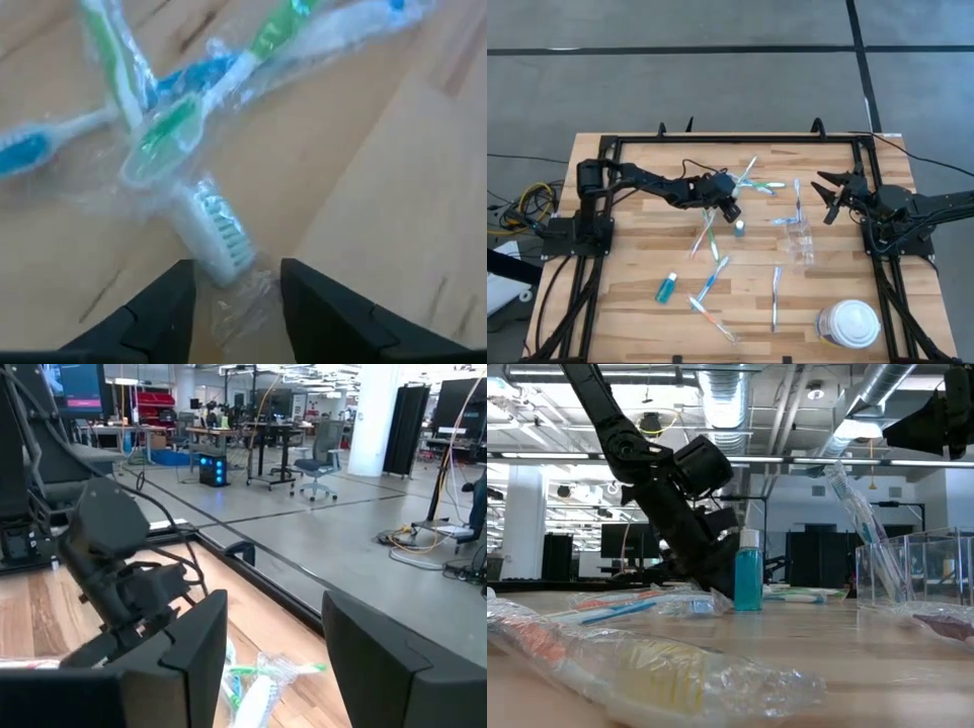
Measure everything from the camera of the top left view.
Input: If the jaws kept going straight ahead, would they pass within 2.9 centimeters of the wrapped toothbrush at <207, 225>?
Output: yes
